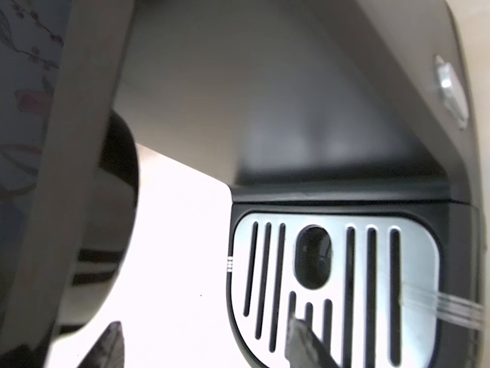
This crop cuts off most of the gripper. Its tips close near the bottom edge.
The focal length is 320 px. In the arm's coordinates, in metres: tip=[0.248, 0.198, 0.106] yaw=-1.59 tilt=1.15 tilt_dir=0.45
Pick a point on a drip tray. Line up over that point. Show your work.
Drip tray: pixel (335, 307)
Where the gripper would land: (333, 343)
Error right in the image ≈ 0.004 m
Error up in the image ≈ 0.013 m
Image right, in the arm's axes = (cos(yaw), sin(yaw)) = (cos(-1.59), sin(-1.59)) = (-0.019, -1.000)
Image up, in the arm's axes = (-sin(yaw), cos(yaw)) = (1.000, -0.019)
Move = error right * image right + error up * image up = 0.004 * (-0.019, -1.000) + 0.013 * (1.000, -0.019) = (0.013, -0.004) m
Target = tip + move = (0.248, 0.198) + (0.013, -0.004) = (0.261, 0.194) m
Length of the move = sqrt(0.013^2 + (-0.004)^2) = 0.014 m
Lined up before moving (within 0.02 m)? 0.014 < 0.02, so yes
